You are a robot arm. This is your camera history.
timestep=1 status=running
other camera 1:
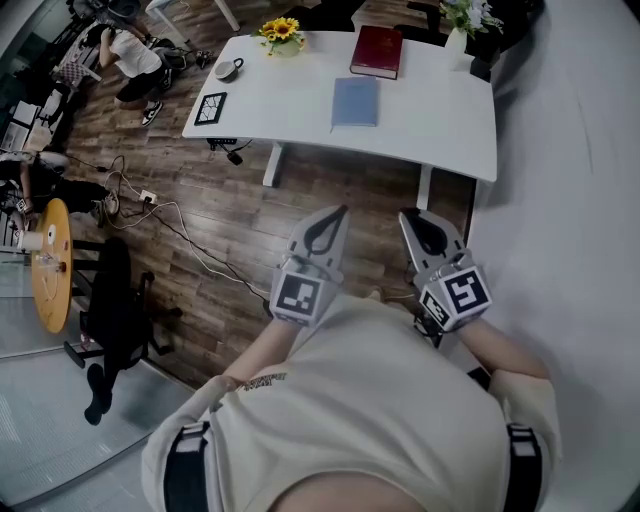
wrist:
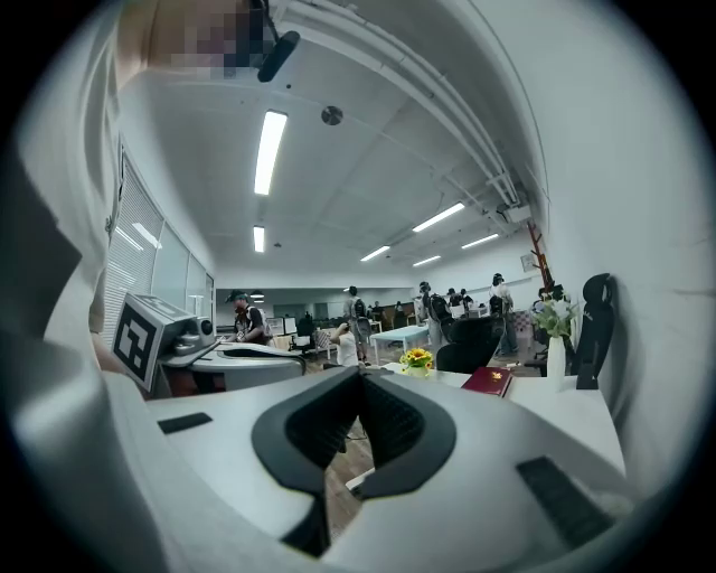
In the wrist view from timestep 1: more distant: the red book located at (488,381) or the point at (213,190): The point at (213,190)
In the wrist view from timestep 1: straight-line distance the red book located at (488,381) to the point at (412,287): 5.65 metres
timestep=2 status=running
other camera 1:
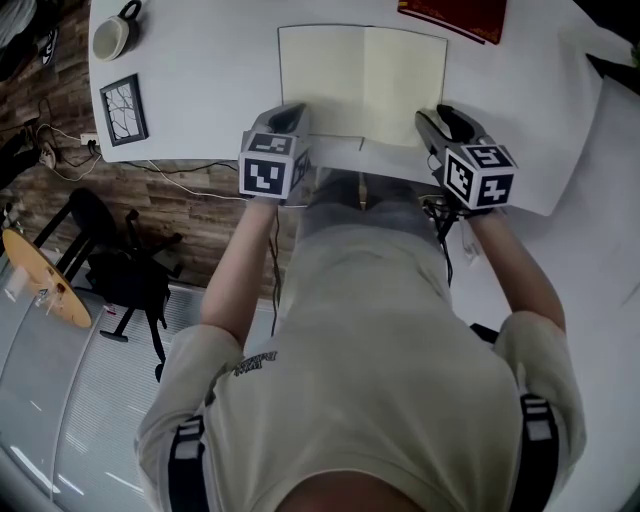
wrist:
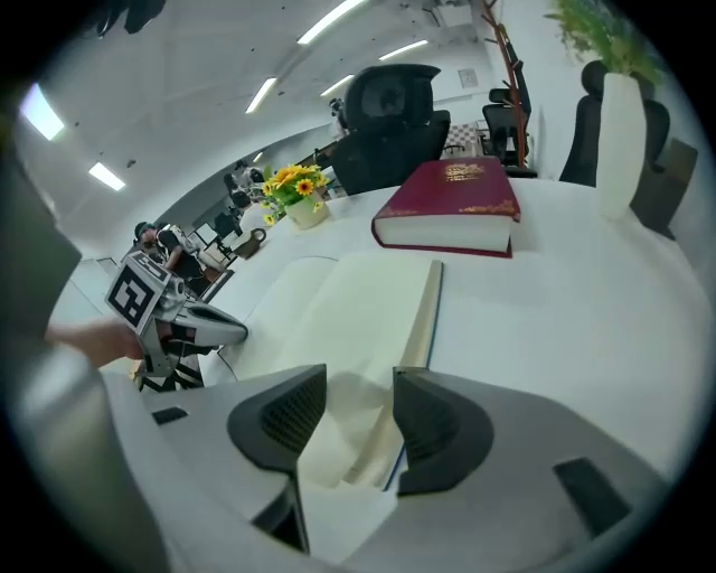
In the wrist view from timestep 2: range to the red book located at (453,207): 0.16 metres
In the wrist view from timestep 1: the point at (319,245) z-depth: 5.14 metres
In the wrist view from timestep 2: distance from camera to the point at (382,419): 0.10 metres
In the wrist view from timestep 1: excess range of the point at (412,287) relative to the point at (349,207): 2.31 metres
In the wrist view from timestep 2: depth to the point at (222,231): 3.01 metres
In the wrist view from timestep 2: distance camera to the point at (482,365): 0.10 metres
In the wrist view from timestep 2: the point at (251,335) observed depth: 0.23 metres
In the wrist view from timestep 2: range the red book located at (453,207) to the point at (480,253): 0.06 metres
